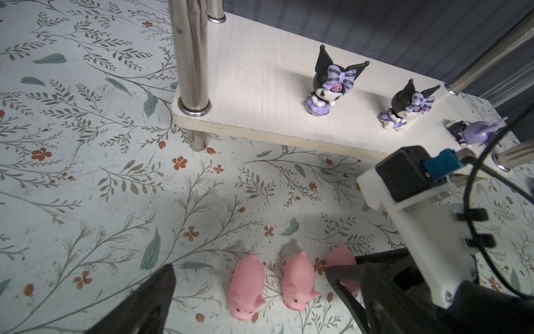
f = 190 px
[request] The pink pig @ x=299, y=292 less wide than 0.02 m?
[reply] Nope
